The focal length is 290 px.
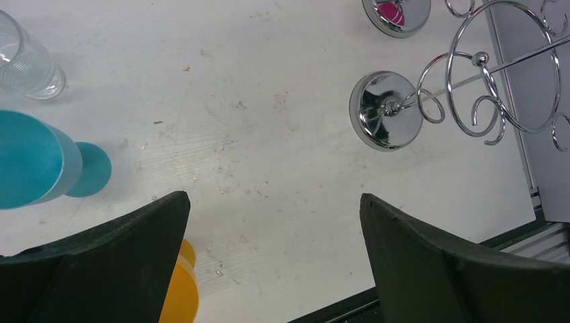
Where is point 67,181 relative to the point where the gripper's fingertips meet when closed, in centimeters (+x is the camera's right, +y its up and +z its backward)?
(-19.2, 0.2, -11.3)

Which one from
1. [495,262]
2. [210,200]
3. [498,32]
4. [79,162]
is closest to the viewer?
[495,262]

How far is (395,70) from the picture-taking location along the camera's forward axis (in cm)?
55.2

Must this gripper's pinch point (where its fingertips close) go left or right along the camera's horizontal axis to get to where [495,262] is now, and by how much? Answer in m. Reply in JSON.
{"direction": "right", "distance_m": 0.051}

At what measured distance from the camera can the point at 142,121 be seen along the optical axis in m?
0.416

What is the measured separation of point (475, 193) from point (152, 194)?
60.5cm

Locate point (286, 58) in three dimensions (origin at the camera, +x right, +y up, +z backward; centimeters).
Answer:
(0.4, 17.8, -48.8)

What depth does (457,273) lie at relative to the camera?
0.065m

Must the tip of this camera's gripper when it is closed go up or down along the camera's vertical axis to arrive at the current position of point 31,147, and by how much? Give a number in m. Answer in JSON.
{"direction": "up", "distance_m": 0.034}

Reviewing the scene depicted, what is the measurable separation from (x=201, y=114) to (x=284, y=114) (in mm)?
133

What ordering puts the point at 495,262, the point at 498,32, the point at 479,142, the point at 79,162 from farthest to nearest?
the point at 498,32
the point at 479,142
the point at 79,162
the point at 495,262

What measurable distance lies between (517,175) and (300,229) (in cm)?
51.5

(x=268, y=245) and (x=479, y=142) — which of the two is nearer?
(x=268, y=245)

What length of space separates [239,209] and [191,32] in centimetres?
28.2

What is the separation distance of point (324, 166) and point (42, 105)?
415mm

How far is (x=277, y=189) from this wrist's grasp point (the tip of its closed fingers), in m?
0.319

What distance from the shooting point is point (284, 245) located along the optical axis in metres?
0.464

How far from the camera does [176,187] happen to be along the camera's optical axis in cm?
42.4

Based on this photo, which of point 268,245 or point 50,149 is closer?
point 50,149

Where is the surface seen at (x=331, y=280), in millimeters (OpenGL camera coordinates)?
(80, -191, -483)

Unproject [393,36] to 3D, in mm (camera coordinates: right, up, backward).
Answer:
(211, 247, -554)

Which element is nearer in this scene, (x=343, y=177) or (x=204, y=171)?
(x=204, y=171)

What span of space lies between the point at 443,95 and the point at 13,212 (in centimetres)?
72.6

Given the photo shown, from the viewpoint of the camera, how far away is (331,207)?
493mm

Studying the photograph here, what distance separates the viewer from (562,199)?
0.638 metres

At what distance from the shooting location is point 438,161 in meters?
0.567

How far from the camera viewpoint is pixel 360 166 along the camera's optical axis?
1.689ft
